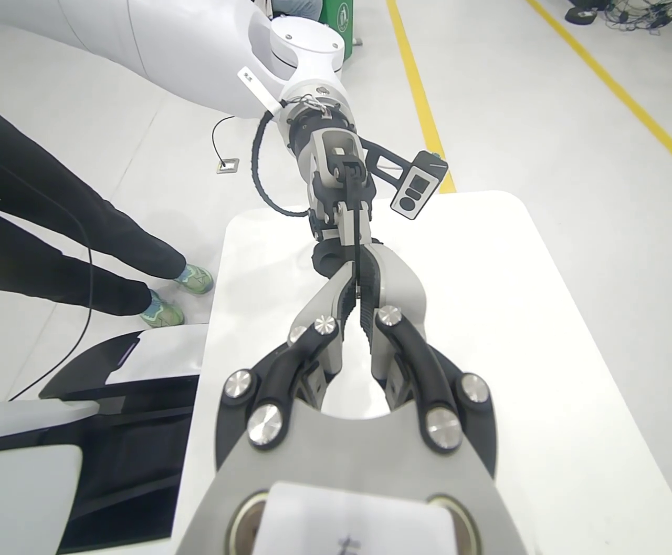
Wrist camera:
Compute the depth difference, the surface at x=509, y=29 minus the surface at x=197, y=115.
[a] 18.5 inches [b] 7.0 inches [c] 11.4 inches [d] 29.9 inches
a
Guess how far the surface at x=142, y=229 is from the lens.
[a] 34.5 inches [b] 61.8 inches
a
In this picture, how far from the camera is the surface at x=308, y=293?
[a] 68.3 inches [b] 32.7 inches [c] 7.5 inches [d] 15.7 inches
d
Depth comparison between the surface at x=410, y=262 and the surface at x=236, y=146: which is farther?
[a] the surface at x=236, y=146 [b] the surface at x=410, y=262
a
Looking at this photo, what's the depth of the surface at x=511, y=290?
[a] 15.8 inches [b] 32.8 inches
a
